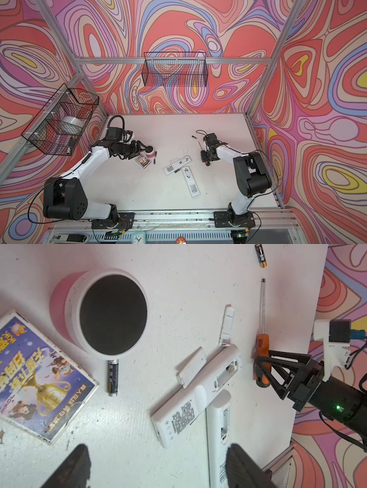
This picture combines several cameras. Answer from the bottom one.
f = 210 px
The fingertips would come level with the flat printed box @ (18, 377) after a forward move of 6 centimetres.
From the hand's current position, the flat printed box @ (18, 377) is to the left.
